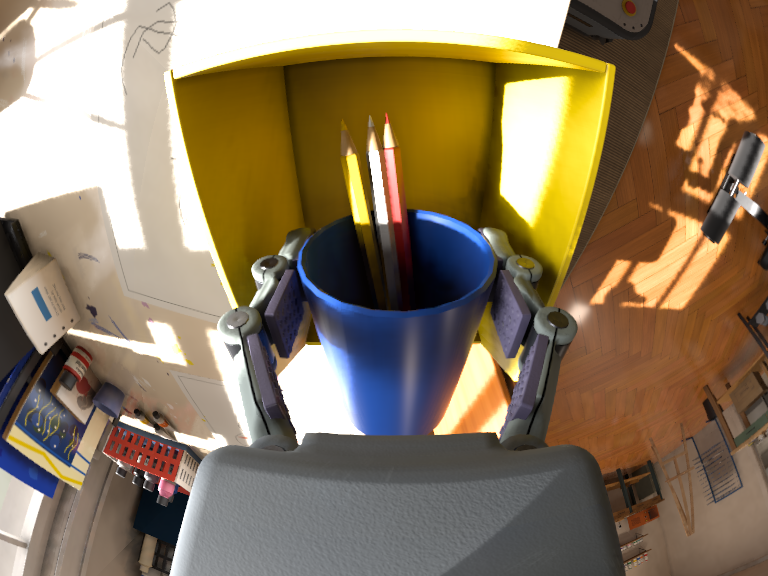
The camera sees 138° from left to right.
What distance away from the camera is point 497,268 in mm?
122

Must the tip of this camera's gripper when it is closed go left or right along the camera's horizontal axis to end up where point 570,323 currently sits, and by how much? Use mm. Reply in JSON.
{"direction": "right", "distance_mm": 53}

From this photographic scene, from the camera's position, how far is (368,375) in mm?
120

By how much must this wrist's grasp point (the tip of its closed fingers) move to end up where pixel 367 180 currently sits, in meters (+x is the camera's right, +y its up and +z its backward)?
(-0.018, 0.065, -0.078)

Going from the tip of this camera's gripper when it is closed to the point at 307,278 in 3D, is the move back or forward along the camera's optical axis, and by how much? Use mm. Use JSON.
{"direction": "back", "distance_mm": 29}

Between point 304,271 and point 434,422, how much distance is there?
10.9 centimetres

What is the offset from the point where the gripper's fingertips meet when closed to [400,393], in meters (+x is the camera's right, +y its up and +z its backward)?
(0.001, -0.055, 0.014)

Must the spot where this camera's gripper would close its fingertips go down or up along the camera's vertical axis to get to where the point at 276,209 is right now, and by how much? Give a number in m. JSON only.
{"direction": "up", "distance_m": 0.035}

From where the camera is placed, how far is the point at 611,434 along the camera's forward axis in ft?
8.044

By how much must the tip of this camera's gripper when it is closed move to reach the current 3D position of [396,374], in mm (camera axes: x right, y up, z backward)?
(-1, -44, 24)

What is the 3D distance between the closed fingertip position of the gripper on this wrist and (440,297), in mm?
44

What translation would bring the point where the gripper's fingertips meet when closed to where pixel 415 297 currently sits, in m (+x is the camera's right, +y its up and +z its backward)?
(0.012, -0.017, -0.042)

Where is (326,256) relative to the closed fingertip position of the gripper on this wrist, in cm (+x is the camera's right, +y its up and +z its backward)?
(-3.3, 0.3, -0.7)

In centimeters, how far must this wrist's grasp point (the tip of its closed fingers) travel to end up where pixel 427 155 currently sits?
10.5

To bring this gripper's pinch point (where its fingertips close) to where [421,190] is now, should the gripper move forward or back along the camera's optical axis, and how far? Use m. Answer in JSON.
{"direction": "forward", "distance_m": 0.082}

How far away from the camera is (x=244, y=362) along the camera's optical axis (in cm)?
8.2

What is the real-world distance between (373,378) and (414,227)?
0.079 m

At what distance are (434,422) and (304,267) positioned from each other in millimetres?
109

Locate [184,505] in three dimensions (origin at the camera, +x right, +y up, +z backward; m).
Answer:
(-0.818, -0.892, -0.910)

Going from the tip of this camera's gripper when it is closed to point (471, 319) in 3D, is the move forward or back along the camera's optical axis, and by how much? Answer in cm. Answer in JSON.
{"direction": "back", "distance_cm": 3.0}
